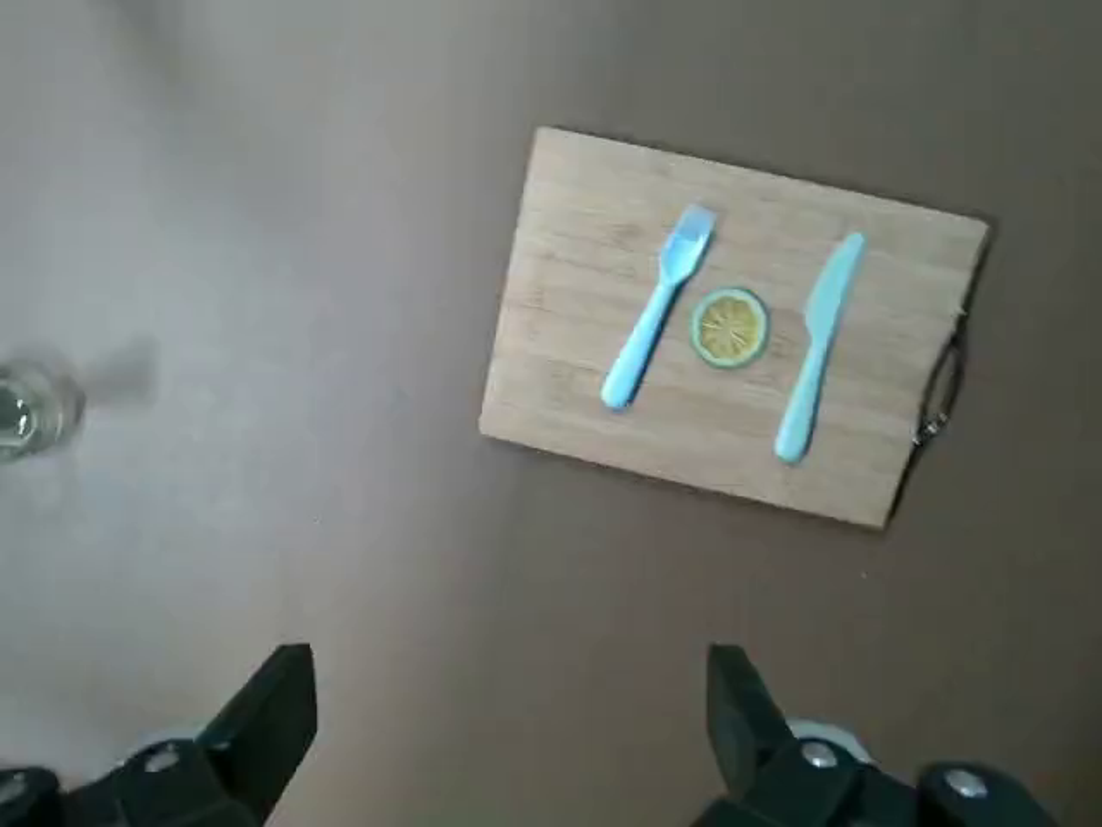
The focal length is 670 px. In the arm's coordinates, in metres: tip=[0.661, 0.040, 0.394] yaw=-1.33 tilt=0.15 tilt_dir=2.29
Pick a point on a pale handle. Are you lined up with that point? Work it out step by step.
Pale handle: pixel (629, 366)
Where the gripper would land: (606, 397)
Error right in the picture ~ 0.017 m
Error up in the picture ~ 0.025 m
Picture right, in the arm's axes = (cos(yaw), sin(yaw)) = (cos(-1.33), sin(-1.33)) = (0.238, -0.971)
Picture up, in the arm's axes = (-sin(yaw), cos(yaw)) = (0.971, 0.238)
Move = error right * picture right + error up * picture up = 0.017 * (0.238, -0.971) + 0.025 * (0.971, 0.238) = (0.028, -0.011) m
Target = tip + move = (0.661, 0.040) + (0.028, -0.011) = (0.689, 0.029) m
Distance to move = sqrt(0.028**2 + (-0.011)**2) = 0.030 m
Lined up (within 0.02 m)? 0.030 >= 0.02, so no
